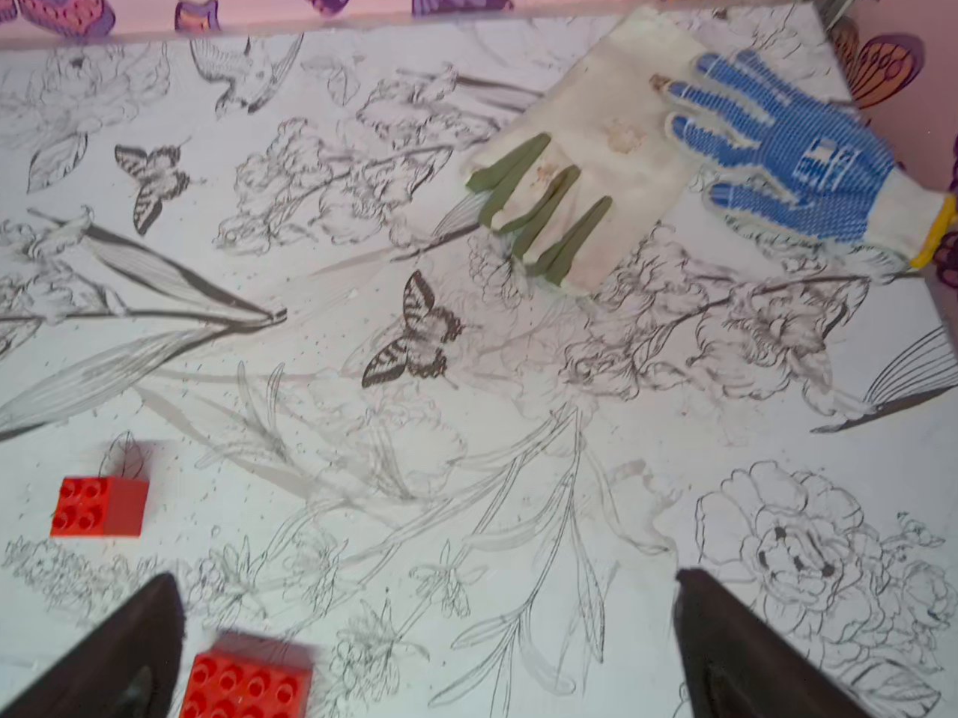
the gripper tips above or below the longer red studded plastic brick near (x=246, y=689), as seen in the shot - above
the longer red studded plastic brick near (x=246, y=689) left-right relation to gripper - left
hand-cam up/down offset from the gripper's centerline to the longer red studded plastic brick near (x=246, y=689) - down: 20.6 centimeters
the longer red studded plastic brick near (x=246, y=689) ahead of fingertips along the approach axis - 9.9 centimeters
